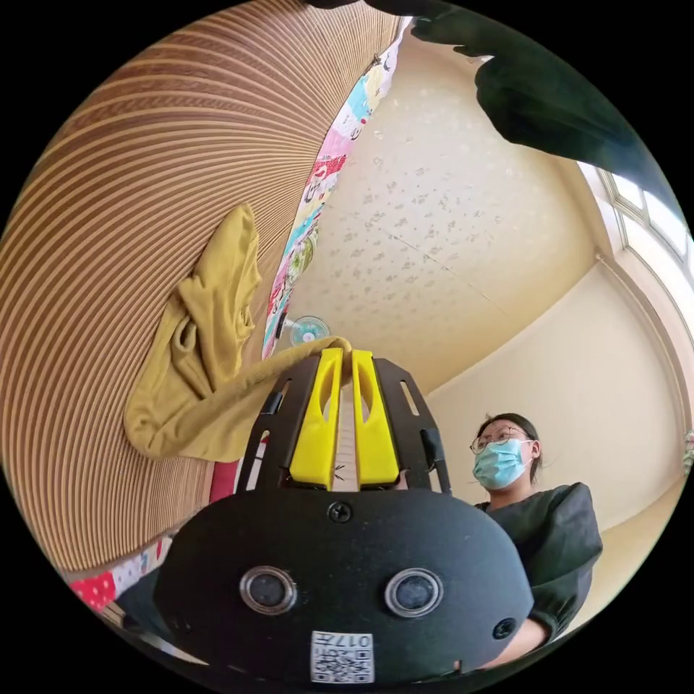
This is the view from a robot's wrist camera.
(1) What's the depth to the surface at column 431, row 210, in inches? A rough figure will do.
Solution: 59 inches
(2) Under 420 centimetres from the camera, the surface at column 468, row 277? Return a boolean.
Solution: true
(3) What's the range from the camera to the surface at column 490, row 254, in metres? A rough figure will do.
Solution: 1.77 metres
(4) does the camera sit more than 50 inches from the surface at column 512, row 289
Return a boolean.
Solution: true
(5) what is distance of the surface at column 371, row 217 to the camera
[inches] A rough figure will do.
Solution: 65 inches
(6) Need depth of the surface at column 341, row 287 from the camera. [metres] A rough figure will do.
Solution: 2.37 metres
